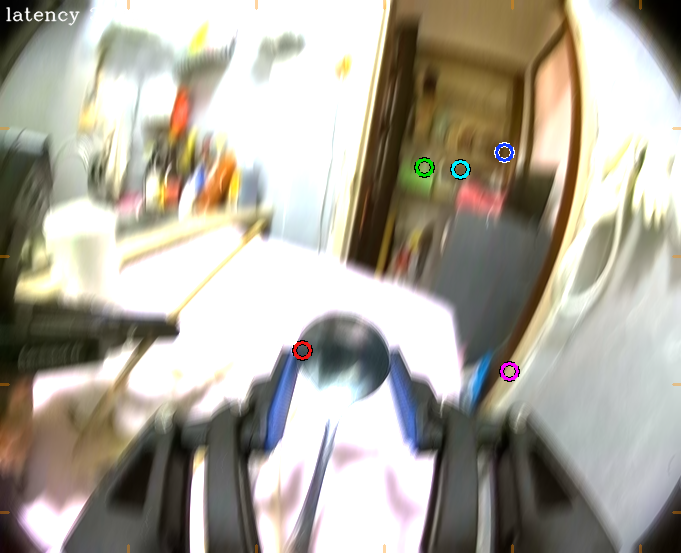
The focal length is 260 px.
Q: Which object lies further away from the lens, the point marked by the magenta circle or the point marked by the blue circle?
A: the point marked by the blue circle
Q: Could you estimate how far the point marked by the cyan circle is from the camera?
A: approximately 163.7 cm
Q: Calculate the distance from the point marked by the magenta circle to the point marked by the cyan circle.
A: approximately 147.6 cm
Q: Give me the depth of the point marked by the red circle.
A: approximately 11.5 cm
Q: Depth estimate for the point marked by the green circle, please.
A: approximately 169.1 cm
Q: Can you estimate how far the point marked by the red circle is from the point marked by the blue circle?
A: approximately 209.7 cm
